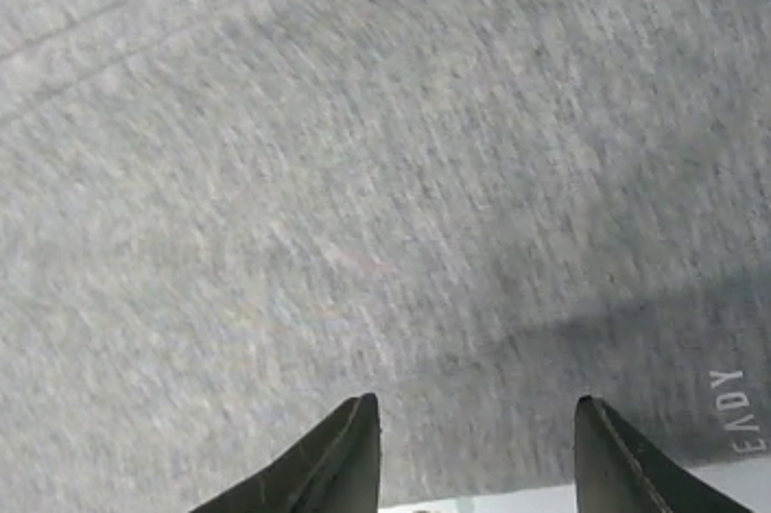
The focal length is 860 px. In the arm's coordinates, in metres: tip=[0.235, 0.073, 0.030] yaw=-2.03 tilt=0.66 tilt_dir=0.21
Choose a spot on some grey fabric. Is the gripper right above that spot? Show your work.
Grey fabric: at (210, 110)
Where the gripper would land: (521, 372)
Error right in the image ≈ -0.067 m
Error up in the image ≈ 0.047 m
Image right, in the arm's axes = (cos(yaw), sin(yaw)) = (cos(-2.03), sin(-2.03)) = (-0.443, -0.896)
Image up, in the arm's axes = (-sin(yaw), cos(yaw)) = (0.896, -0.443)
Move = error right × image right + error up × image up = -0.067 × (-0.443, -0.896) + 0.047 × (0.896, -0.443) = (0.072, 0.039) m
Target = tip + move = (0.235, 0.073) + (0.072, 0.039) = (0.307, 0.112) m
Distance to move = √(0.072² + 0.039²) = 0.082 m
Lined up (within 0.02 m)? 0.082 ≥ 0.02, so no
